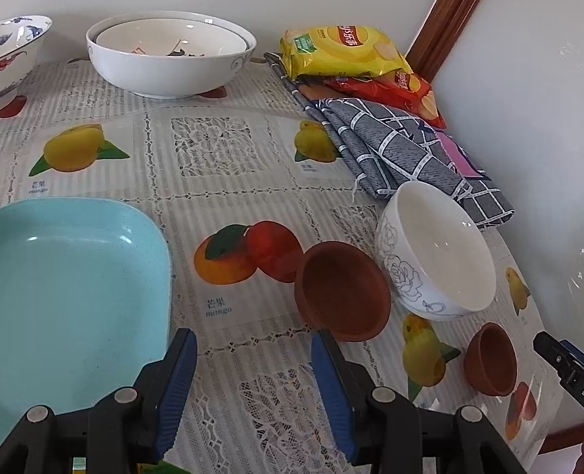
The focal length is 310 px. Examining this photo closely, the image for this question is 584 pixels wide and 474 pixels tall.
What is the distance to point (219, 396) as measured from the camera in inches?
6.11

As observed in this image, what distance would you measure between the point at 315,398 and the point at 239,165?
201 mm

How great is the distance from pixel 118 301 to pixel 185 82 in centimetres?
21.8

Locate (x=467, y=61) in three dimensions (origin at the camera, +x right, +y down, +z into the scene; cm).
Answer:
(38.3, -37.5, 49.8)

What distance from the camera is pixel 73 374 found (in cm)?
12.2

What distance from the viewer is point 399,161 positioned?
0.284 m

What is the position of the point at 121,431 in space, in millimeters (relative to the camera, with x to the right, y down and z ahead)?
(-39, 46, 54)

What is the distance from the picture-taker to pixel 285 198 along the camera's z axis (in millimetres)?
266

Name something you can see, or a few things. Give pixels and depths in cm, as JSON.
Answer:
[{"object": "blue plate", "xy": [54, 307], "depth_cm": 13.5}, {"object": "larger brown bowl", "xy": [341, 292], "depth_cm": 21.0}, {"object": "white rose-patterned bowl", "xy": [439, 252], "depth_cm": 26.9}, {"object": "large white bowl", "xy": [172, 61], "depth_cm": 22.7}]

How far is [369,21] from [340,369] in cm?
62.4

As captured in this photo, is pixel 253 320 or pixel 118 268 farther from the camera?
pixel 253 320

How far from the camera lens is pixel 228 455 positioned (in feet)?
0.449

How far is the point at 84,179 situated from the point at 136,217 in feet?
0.324

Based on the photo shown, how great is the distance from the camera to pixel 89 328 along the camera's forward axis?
13.9 cm

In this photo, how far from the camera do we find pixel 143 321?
0.495 ft

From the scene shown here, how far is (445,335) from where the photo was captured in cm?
25.0

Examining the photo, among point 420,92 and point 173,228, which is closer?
point 173,228

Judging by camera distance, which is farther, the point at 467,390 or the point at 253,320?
the point at 467,390
